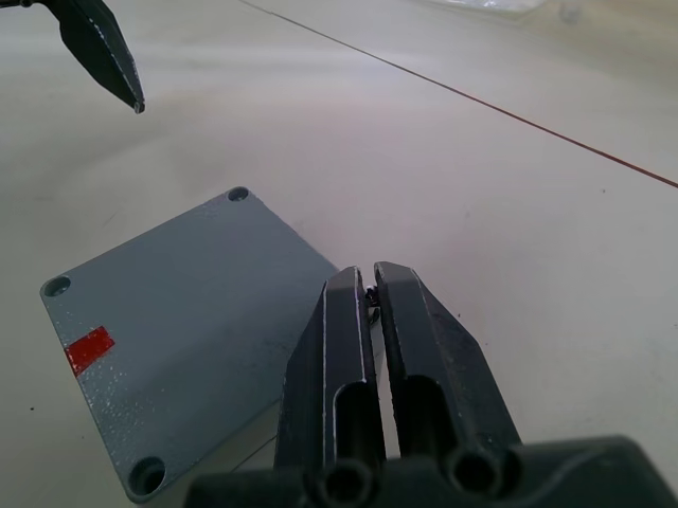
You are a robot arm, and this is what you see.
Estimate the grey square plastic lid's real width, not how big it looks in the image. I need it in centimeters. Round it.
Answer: 7
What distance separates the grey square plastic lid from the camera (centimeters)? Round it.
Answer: 10
